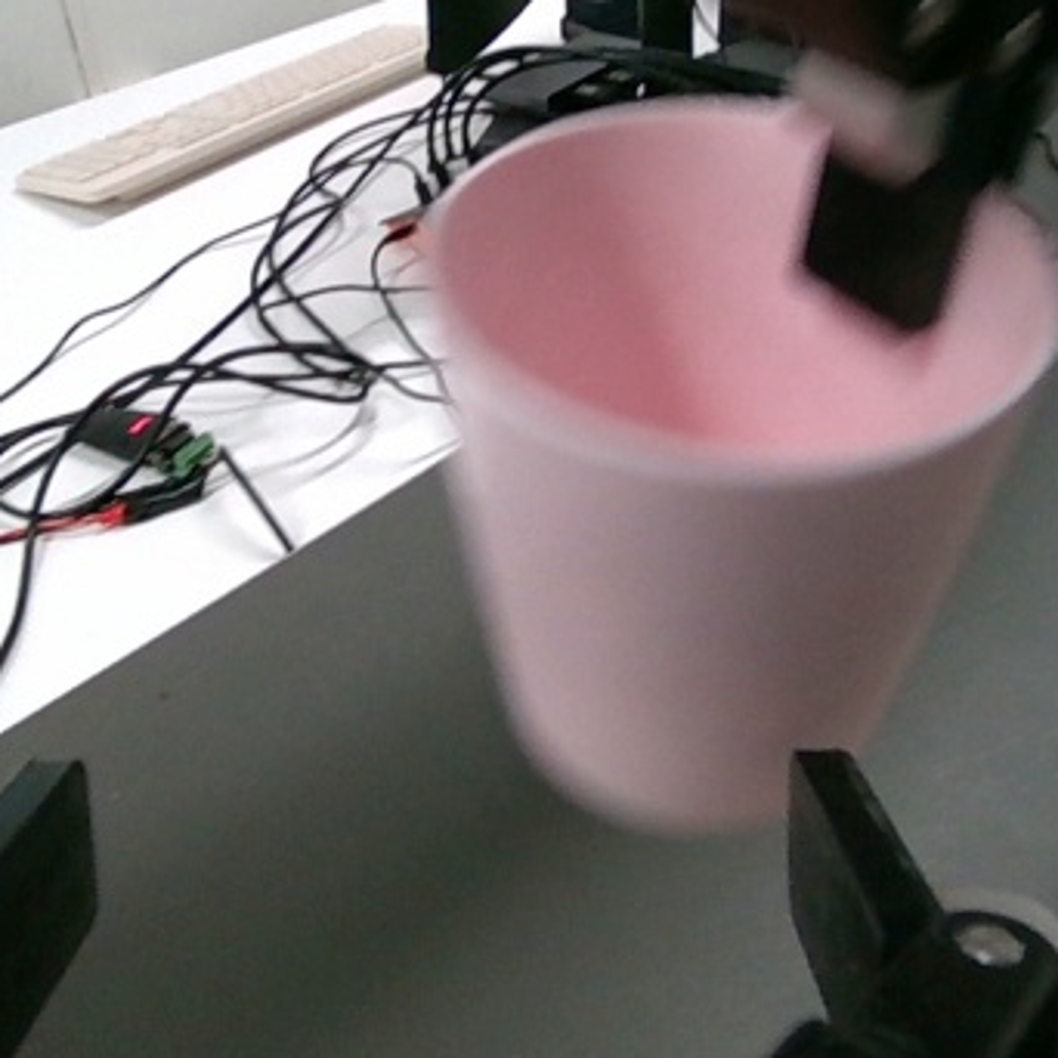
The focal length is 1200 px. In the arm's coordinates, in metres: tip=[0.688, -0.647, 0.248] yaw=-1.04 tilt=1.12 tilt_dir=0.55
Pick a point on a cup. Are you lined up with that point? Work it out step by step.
Cup: at (725, 474)
Where the gripper would land if lowered vertically: below the picture
Gap right in the picture ~ 0.042 m
Gap up in the picture ~ 0.025 m
Picture right, in the arm's axes = (cos(yaw), sin(yaw)) = (cos(-1.04), sin(-1.04)) = (0.506, -0.862)
Picture up, in the arm's axes = (-sin(yaw), cos(yaw)) = (0.862, 0.506)
Move = gap right * picture right + gap up * picture up = 0.042 * (0.506, -0.862) + 0.025 * (0.862, 0.506) = (0.043, -0.024) m
New position = tip + move = (0.688, -0.647) + (0.043, -0.024) = (0.731, -0.671) m
Length of the move = sqrt(0.043**2 + (-0.024)**2) = 0.049 m
Lined up (within 0.02 m)? 0.049 >= 0.02, so no
